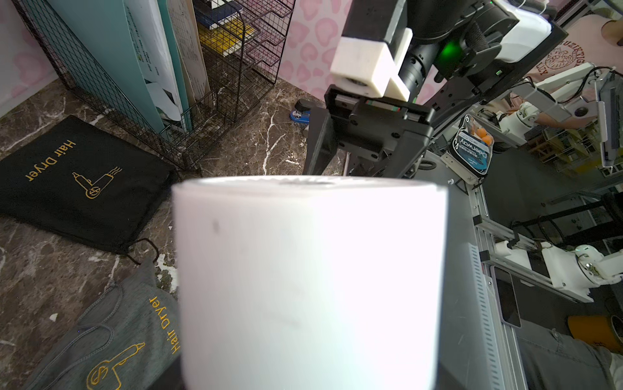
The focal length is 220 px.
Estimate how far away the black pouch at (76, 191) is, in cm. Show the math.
Actual size ≈ 20.1 cm
Edge pixels: (57, 233), (106, 132)
Apparent size = √((106 − 57)² + (233 − 132)²) = 112 px
Distance = focal length × actual size ÷ apparent size = 220 × 20.1 ÷ 112 = 39.5 cm
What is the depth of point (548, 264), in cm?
75.5
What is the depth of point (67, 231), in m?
0.361
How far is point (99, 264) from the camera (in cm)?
37.4
